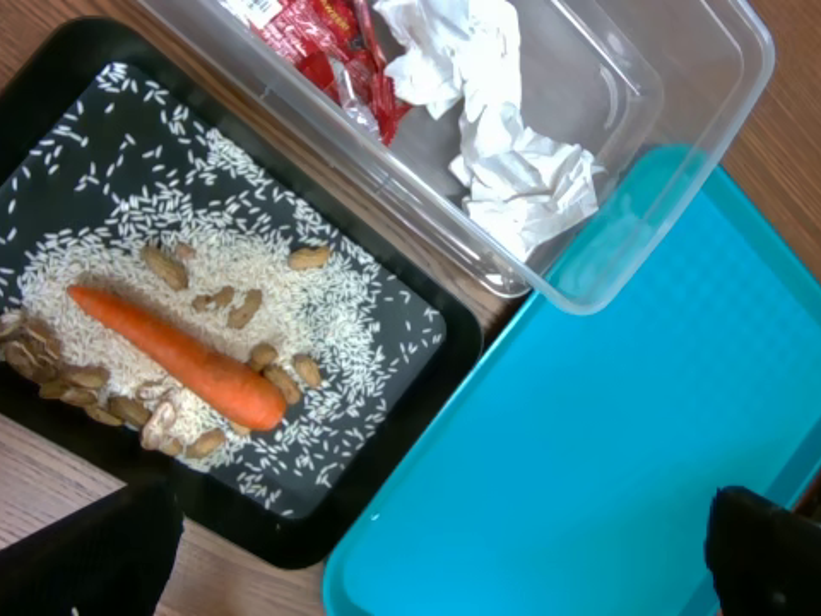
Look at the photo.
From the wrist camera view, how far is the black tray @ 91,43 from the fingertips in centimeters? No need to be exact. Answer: roughly 31 centimeters
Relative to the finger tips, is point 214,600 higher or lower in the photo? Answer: lower
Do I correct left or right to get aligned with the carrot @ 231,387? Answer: left
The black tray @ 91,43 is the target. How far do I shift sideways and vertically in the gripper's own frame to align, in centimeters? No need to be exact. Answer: left 18 centimeters, up 7 centimeters
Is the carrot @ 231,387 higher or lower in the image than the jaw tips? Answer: higher
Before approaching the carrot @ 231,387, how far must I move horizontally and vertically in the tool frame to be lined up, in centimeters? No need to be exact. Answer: left 12 centimeters, down 10 centimeters
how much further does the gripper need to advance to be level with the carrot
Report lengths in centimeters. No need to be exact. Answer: roughly 19 centimeters
